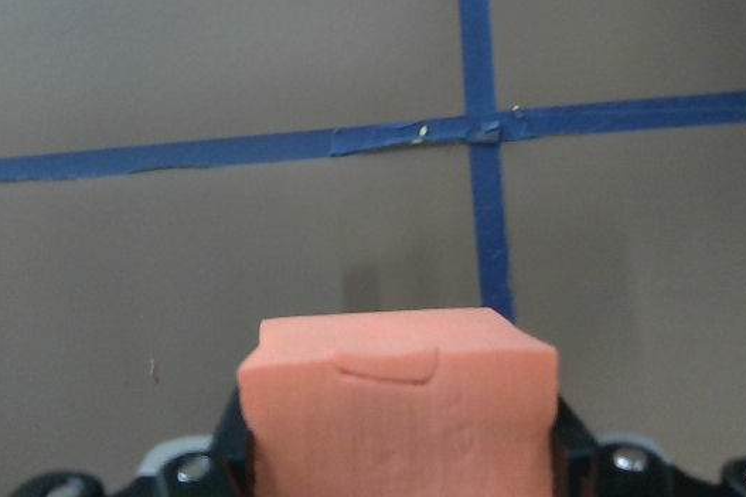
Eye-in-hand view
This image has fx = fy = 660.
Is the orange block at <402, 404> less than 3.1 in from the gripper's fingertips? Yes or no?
yes
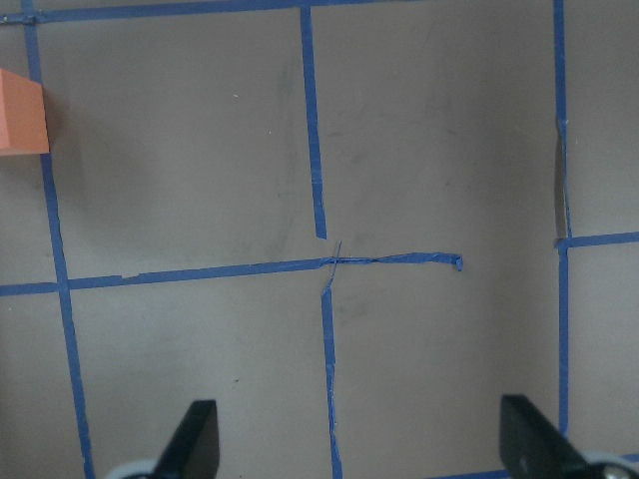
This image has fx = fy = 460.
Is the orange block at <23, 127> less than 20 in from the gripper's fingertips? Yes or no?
yes
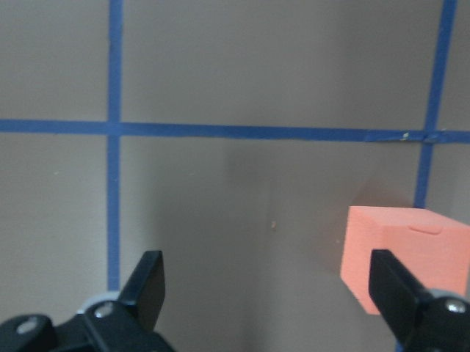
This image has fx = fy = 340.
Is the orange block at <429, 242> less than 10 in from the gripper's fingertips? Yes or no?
yes
